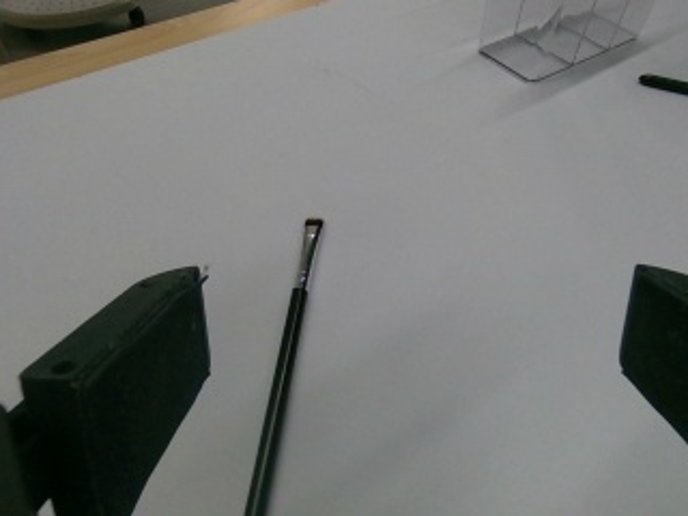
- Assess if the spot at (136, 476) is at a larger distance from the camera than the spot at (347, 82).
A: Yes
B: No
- B
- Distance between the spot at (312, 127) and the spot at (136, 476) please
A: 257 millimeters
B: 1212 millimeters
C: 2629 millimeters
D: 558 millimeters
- A
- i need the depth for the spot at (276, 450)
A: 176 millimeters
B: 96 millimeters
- A
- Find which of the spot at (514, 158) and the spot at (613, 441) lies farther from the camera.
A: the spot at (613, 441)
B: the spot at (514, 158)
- B
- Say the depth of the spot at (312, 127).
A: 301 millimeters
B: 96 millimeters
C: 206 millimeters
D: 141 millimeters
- A
